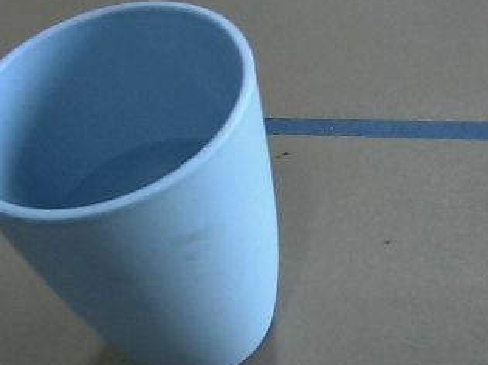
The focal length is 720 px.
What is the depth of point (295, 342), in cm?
24.6
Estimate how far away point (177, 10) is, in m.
0.197
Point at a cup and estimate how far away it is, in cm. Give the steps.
Location: (110, 144)
Edges: (34, 36), (273, 302)
Size in the image = √((273 - 34)² + (302 - 36)²) = 358 px
Actual size ≈ 10.9 cm
Distance = focal length × actual size / size in the image = 720 × 10.9 / 358 = 21.9 cm
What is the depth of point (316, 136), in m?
0.307
